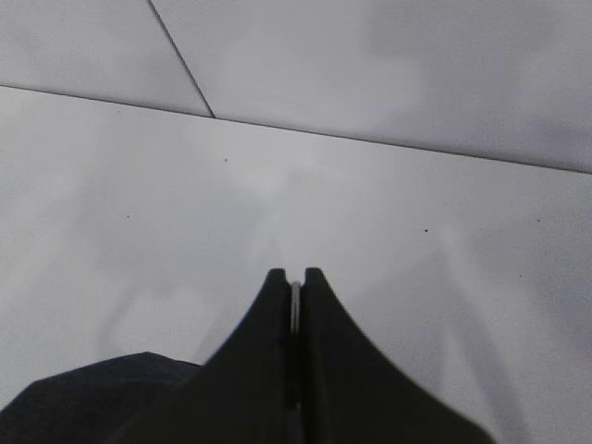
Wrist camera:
[request] Of the spot at pixel <21, 250> and the spot at pixel <490, 130>, which is a longer way from the camera?
[A] the spot at pixel <21, 250>
[B] the spot at pixel <490, 130>
[reply] A
[request] 0.2 m — is the spot at pixel <218, 47> closer than that to the camera?
[A] Yes
[B] No
[reply] B
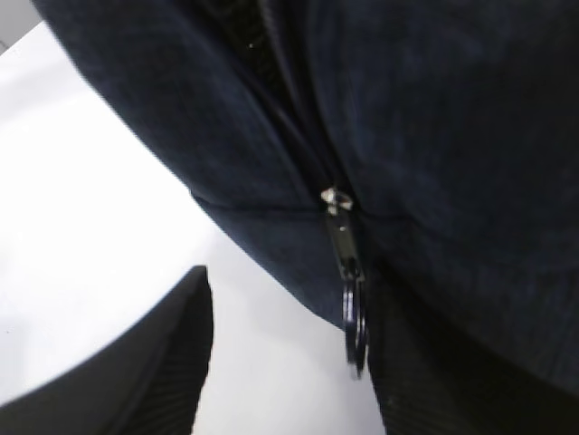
[request] Of the spot at pixel <136, 72> and the spot at pixel <178, 246>, which is a longer way from the camera?
[A] the spot at pixel <178, 246>
[B] the spot at pixel <136, 72>
[reply] A
[request] 0.2 m — is the spot at pixel <62, 79> closer than that to the camera?
[A] No
[B] Yes
[reply] A
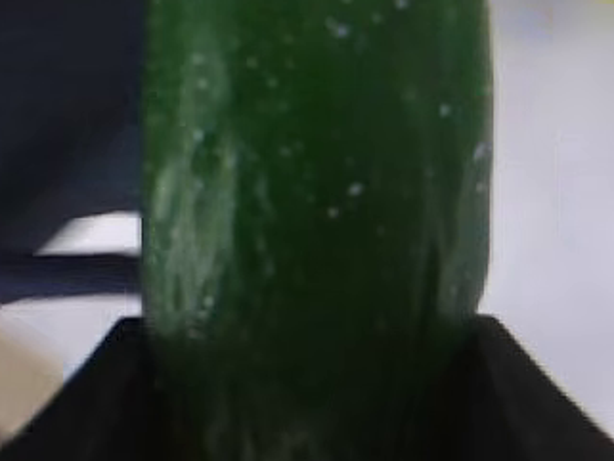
[request] Of the spot at pixel <320, 370> and the spot at pixel <572, 60>, which is a longer way from the camera?
[A] the spot at pixel <320, 370>
[B] the spot at pixel <572, 60>
[reply] B
[request] 0.039 m — is the spot at pixel <272, 188> closer than that to the camera?
[A] Yes
[B] No
[reply] B
